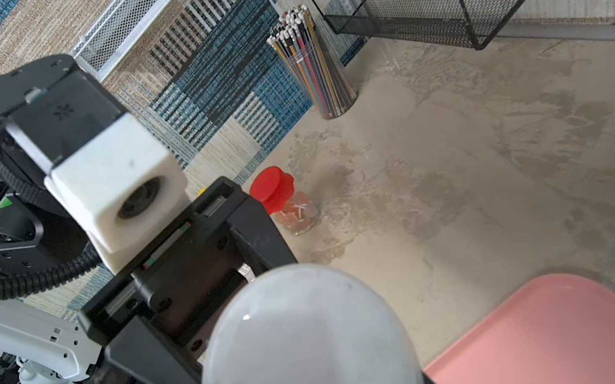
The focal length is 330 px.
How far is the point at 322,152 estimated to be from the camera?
63.8 centimetres

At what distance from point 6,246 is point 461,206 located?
45.0 cm

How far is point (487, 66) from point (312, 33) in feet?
0.88

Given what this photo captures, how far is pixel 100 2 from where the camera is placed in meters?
0.55

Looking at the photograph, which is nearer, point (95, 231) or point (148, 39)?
point (95, 231)

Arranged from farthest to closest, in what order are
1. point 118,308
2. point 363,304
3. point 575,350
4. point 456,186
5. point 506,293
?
1. point 456,186
2. point 506,293
3. point 575,350
4. point 118,308
5. point 363,304

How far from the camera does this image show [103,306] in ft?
0.46

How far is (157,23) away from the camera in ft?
1.98

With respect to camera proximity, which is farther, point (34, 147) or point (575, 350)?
point (575, 350)

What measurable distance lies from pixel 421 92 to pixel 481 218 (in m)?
0.25

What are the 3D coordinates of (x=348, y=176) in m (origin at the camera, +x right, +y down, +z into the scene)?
(0.063, -0.023, 0.561)

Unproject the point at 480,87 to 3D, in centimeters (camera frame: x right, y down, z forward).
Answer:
(23.8, -13.7, 51.1)

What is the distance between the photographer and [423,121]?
53.7 centimetres

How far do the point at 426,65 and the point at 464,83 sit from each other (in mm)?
93

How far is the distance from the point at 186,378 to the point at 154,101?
0.65 m

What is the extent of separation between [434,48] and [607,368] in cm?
49.5

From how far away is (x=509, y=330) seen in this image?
32.5 cm

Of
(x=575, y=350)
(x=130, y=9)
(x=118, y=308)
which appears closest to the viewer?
(x=118, y=308)

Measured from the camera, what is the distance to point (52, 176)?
0.289ft

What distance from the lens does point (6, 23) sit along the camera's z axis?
0.49 metres

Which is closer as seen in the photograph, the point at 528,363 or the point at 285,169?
the point at 528,363

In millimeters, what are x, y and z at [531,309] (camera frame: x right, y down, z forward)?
(198, 100, 325)

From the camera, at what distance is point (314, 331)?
0.08 meters
